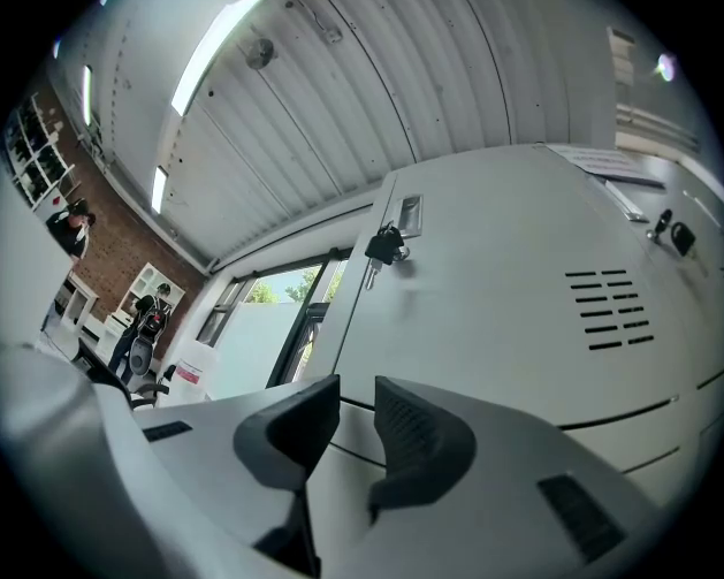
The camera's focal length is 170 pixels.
> Estimate how far the point at (294, 307) lies from the point at (263, 206) in the physical scene. Give it in m. Number only.
1.31
> Estimate how far the point at (274, 291) lies from the point at (295, 294) in the physical scene. Give it in m. Number only.
0.46
> Estimate how far the point at (291, 155) lies from the point at (405, 155) in the physical scene. Give it in m. Number only.
0.98
